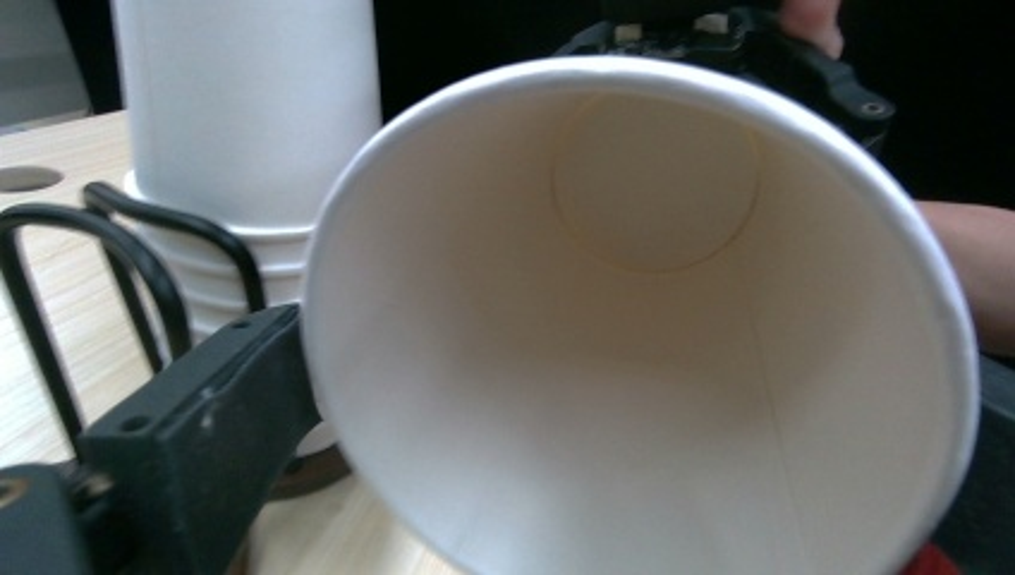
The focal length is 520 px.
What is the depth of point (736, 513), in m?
0.074
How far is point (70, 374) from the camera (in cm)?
25.5
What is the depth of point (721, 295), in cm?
10.0
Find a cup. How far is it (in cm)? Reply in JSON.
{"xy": [647, 334], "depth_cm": 10.8}
